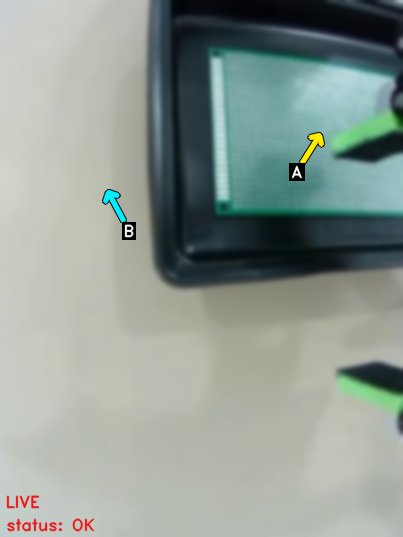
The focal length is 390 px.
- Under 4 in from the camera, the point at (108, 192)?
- no
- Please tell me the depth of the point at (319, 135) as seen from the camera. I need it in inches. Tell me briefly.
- Relative to the camera, the point at (319, 135) sits at a depth of 6.6 in.
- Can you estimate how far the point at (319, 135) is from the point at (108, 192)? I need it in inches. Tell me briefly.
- Going straight from the point at (108, 192) to the point at (319, 135) covers 3.9 in.
